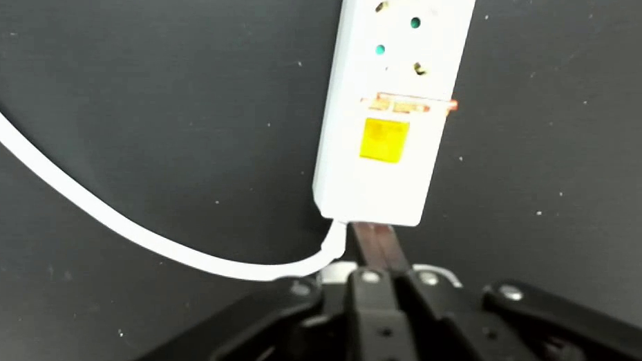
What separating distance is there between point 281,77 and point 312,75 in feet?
0.050

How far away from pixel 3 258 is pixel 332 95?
0.201 m

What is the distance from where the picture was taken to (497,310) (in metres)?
0.121

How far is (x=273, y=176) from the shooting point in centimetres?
27.3

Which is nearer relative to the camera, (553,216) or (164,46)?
(164,46)

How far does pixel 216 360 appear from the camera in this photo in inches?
3.64

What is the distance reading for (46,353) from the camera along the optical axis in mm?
290

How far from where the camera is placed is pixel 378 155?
9.35 inches

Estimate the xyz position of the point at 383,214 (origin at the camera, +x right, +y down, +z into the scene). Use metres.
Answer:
(0.030, 0.017, 0.246)

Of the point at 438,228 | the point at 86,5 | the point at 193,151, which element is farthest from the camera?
the point at 438,228

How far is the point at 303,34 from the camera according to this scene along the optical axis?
0.824ft

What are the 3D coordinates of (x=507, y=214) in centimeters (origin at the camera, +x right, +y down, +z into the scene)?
(10.6, 1.9, 29.9)

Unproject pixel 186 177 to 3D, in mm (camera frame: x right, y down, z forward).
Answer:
(-72, -2, 267)

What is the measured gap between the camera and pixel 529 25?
0.872 ft

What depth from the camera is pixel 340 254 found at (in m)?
0.278

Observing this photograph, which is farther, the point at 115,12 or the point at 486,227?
the point at 486,227

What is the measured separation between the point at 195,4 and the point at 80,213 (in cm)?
12.6

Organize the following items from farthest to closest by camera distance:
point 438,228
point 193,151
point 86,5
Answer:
point 438,228 > point 193,151 > point 86,5

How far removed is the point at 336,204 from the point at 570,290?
0.174 m

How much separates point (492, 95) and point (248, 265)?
16.0cm

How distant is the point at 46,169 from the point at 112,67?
2.48 inches

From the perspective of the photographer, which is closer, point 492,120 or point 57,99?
point 57,99

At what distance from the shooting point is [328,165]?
24.6cm
